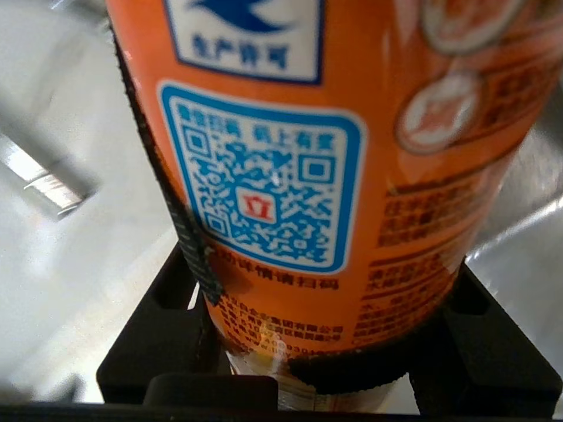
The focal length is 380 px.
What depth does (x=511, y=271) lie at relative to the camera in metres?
0.47

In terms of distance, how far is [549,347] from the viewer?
16.28 inches

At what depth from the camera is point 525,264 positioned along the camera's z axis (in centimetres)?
46.4

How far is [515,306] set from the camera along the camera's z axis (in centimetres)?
45.2

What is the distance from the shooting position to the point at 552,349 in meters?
0.41
